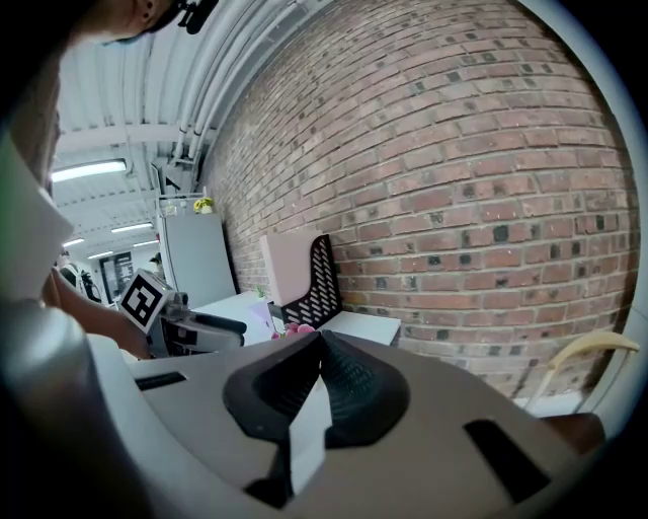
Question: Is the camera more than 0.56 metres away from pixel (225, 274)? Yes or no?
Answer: Yes.

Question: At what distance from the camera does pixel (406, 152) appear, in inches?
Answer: ~14.2 inches.

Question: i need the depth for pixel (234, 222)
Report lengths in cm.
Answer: ~123.0 centimetres.

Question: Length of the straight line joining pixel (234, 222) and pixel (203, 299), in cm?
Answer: ~73.6 centimetres.

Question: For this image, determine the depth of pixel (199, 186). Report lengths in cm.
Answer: ~224.3 centimetres.

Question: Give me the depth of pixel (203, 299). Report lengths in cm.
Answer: ~110.5 centimetres.

